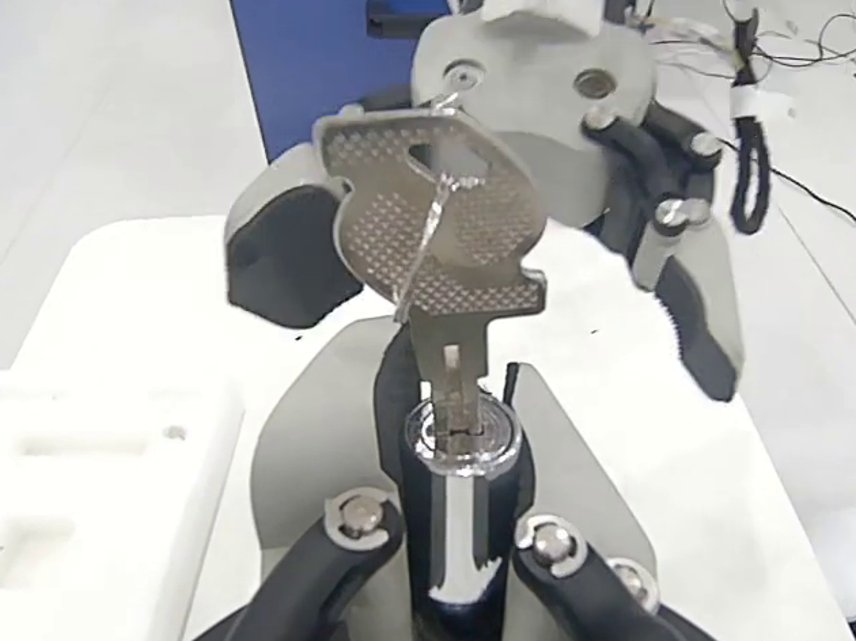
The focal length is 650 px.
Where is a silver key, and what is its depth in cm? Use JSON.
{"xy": [438, 223], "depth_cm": 9.0}
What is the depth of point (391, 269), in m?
0.092
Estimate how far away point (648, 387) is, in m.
0.522
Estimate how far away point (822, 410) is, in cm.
128.4
